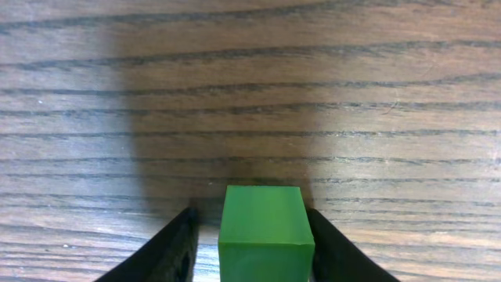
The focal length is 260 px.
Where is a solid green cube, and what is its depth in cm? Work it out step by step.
Location: (267, 243)
Edge pixels: (220, 233), (311, 233)
Size in pixels = 311 - 220 = 91 px
True size: about 2.6 cm
Depth = focal length * true size / size in pixels = 260 * 2.6 / 91 = 7.4 cm
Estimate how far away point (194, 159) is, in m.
0.090
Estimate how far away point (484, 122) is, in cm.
8.4
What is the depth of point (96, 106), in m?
0.083
